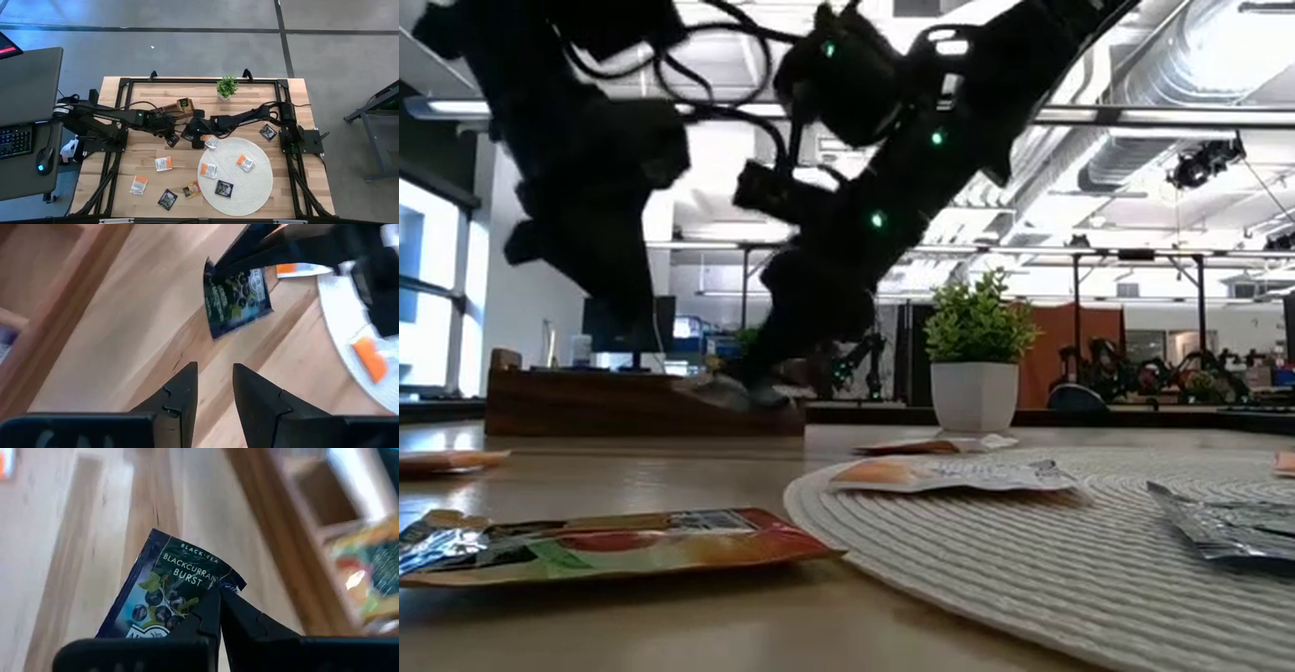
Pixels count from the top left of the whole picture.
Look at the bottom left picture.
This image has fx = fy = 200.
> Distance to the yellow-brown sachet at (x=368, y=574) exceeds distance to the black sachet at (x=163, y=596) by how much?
49 millimetres
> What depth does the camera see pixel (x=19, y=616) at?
117 millimetres
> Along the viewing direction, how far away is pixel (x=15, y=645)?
112 millimetres
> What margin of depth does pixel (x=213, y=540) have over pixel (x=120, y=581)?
36 millimetres
